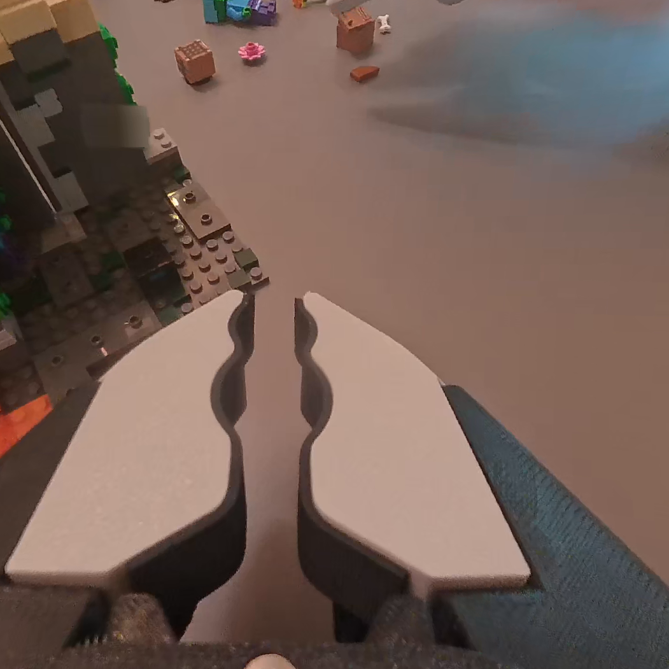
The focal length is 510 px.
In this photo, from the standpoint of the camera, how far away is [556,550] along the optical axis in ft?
0.23

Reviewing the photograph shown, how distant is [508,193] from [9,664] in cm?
24.4

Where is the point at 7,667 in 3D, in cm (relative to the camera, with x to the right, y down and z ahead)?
(-3.4, 3.5, 5.0)

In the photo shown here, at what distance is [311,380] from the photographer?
0.10 meters

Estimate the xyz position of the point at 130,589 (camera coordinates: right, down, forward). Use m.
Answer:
(-0.025, 0.031, 0.060)

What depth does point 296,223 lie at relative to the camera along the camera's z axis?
9.10 inches

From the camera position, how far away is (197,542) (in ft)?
0.21

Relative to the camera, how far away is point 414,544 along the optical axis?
68mm

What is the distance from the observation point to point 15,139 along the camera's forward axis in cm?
18.6

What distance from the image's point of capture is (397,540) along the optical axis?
69mm

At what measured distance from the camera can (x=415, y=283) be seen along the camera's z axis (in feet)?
0.71

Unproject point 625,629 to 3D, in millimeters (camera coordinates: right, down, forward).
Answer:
(32, 33, 62)

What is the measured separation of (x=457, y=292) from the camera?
0.21 meters
